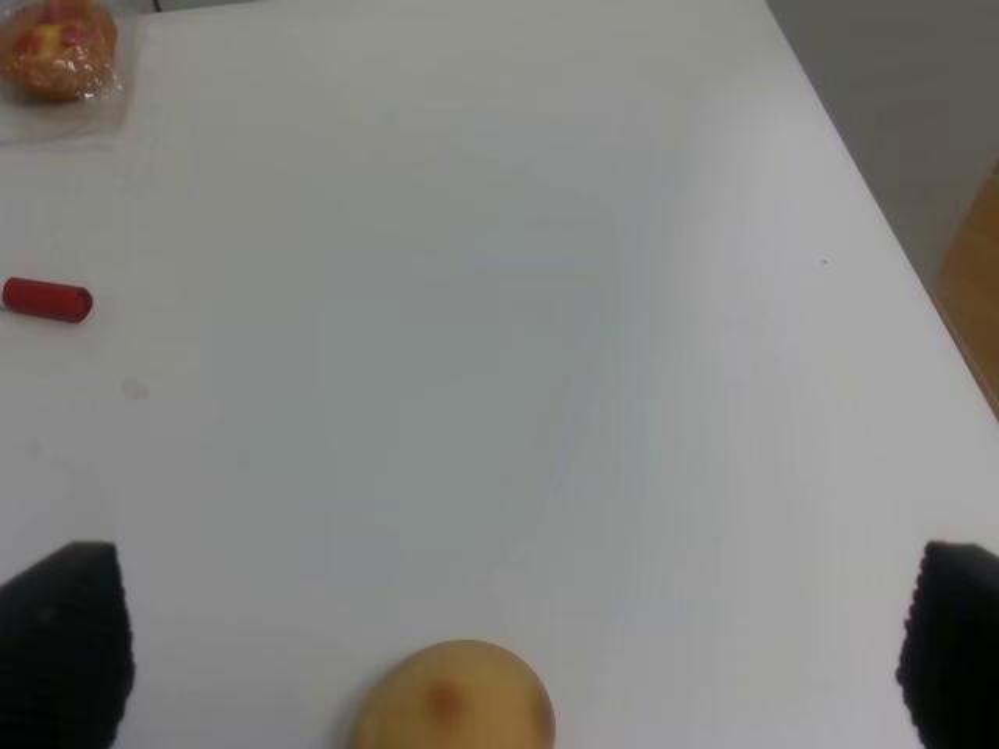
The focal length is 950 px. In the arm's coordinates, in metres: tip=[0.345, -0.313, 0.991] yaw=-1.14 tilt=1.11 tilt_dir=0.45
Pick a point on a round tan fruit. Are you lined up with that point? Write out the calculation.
Round tan fruit: pixel (453, 706)
Going straight down, the gripper lands: below the image
Error right in the image ~ -0.019 m
Error up in the image ~ 0.066 m
Image right, in the arm's axes = (cos(yaw), sin(yaw)) = (cos(-1.14), sin(-1.14)) = (0.418, -0.909)
Image up, in the arm's axes = (-sin(yaw), cos(yaw)) = (0.909, 0.418)
Move = error right * image right + error up * image up = -0.019 * (0.418, -0.909) + 0.066 * (0.909, 0.418) = (0.052, 0.045) m
Target = tip + move = (0.345, -0.313) + (0.052, 0.045) = (0.397, -0.268) m
Length of the move = sqrt(0.052**2 + 0.045**2) = 0.069 m
Lined up (within 0.02 m)? 0.069 >= 0.02, so no
